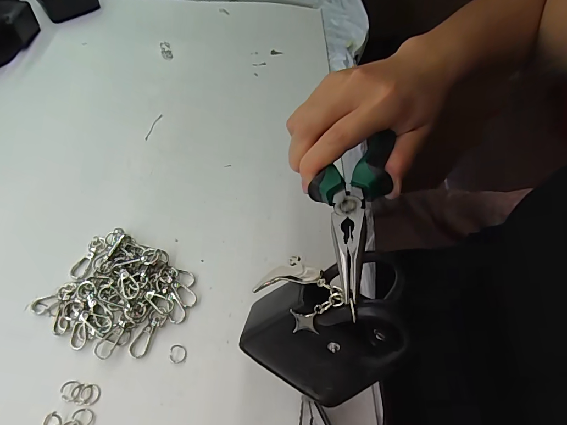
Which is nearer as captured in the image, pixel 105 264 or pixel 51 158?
pixel 105 264

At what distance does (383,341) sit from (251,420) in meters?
0.122

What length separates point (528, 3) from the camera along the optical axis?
0.310 m

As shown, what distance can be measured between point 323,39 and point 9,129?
425mm

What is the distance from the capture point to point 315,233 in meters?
0.307

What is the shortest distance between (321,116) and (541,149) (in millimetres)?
1895

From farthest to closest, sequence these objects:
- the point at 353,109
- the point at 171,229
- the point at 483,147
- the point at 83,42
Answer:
the point at 483,147 > the point at 83,42 > the point at 171,229 > the point at 353,109

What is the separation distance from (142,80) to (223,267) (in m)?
0.269

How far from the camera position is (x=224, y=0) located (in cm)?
52.4

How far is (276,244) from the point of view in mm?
304

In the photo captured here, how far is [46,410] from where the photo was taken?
0.703ft

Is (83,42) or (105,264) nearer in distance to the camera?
(105,264)

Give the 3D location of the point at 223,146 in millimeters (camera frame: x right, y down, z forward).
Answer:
(-66, -73, 365)

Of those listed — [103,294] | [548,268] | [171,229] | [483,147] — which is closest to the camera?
[103,294]

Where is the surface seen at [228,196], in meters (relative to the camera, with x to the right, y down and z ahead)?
(-0.055, -0.016, 0.332)

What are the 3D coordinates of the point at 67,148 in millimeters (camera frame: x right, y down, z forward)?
(-231, -68, 341)

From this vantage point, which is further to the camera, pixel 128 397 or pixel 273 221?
pixel 273 221

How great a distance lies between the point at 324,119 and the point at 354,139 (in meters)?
0.025

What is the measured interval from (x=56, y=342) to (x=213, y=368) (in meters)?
0.119

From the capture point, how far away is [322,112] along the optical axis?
226mm

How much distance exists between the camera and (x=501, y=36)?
0.300 m

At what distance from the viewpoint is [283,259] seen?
296 millimetres

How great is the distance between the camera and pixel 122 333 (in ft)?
0.797
